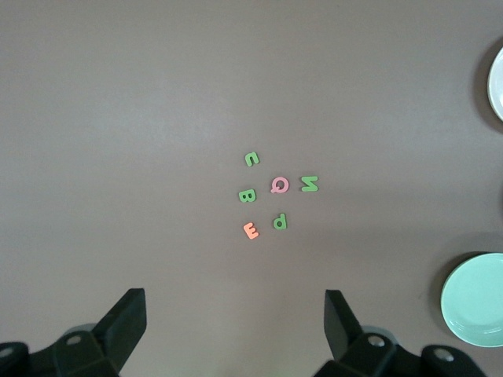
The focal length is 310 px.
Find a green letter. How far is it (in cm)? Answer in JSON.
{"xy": [308, 180], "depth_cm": 61.2}
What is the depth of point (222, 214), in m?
0.633
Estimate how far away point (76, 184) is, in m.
0.641
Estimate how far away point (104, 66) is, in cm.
60.6
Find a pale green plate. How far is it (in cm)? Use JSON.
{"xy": [472, 294], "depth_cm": 61.7}
